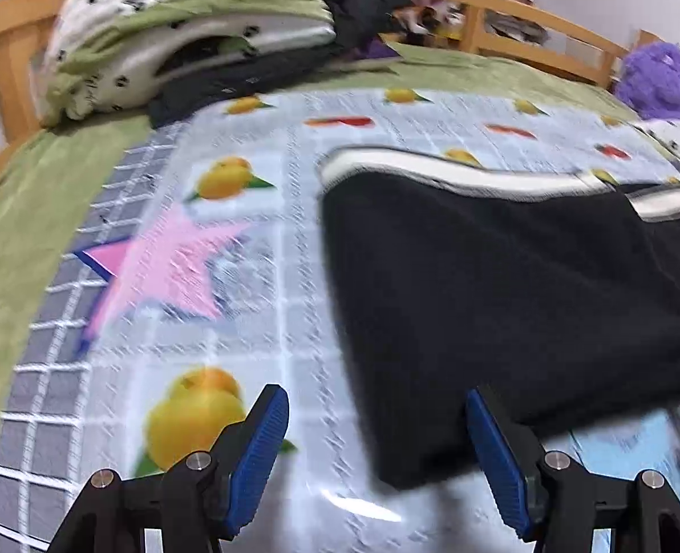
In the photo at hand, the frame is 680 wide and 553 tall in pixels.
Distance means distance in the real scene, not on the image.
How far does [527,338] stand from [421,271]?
66mm

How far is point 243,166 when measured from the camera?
0.341 metres

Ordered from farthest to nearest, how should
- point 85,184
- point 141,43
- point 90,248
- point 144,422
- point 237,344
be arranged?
point 141,43
point 85,184
point 90,248
point 237,344
point 144,422

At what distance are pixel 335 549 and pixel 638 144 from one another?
0.833 meters

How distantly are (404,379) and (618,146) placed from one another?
0.673 metres

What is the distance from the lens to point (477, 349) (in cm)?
14.7

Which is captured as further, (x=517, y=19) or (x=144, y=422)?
(x=517, y=19)

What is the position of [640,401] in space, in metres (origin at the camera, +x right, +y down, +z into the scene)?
(0.168, 0.068, 0.134)

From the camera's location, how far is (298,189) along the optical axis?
1.019ft

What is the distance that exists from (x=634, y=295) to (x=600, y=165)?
0.375m

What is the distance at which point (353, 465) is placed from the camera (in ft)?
0.465

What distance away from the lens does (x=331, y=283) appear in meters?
0.227

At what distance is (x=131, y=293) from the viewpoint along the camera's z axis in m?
0.220

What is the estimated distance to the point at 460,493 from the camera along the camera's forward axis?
0.426 ft

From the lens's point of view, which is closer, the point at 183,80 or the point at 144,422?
the point at 144,422

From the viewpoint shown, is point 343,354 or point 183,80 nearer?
point 343,354

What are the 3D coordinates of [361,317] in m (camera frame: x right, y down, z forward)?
(0.011, 0.021, 0.179)

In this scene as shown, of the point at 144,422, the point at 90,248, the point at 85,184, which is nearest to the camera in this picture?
the point at 144,422

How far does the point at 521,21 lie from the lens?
1.519 meters

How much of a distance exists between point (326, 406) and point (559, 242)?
0.581ft

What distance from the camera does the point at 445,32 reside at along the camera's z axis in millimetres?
1460

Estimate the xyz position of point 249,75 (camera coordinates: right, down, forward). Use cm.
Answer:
(-16.2, -34.4, 51.8)

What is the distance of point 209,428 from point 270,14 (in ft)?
2.026
